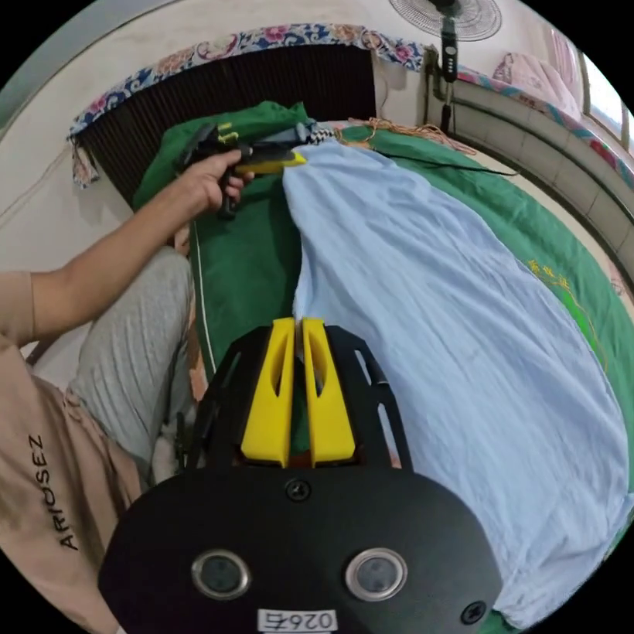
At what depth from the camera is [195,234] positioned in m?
0.38

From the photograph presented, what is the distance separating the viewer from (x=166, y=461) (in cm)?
29.2

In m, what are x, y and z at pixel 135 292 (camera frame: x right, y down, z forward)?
(-0.261, -0.038, 0.247)

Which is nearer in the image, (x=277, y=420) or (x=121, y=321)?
(x=277, y=420)

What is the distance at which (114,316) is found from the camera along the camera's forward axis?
8.66 inches

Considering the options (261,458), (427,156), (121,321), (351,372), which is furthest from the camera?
(427,156)

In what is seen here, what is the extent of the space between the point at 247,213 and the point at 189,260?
0.14 meters

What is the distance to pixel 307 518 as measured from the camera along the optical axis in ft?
0.12

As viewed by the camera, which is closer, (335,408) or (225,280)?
(335,408)

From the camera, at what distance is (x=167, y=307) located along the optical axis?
28.2cm

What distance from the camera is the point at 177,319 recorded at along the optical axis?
11.62 inches

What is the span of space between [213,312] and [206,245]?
0.523ft

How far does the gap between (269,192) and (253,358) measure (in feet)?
1.41

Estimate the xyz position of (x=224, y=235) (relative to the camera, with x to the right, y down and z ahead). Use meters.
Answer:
(-0.164, -0.148, 0.354)

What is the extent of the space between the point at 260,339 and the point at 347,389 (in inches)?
1.88

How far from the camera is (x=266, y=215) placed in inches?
14.46

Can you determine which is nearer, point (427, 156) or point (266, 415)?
point (266, 415)

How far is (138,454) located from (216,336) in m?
0.25

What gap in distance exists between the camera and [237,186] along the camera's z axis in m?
0.29

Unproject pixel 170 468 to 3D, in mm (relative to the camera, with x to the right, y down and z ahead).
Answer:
(-274, 283, 290)

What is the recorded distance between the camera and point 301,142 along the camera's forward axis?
1.431 feet

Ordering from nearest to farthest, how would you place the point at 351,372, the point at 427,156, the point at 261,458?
the point at 261,458 < the point at 351,372 < the point at 427,156

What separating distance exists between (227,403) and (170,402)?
35.9 cm
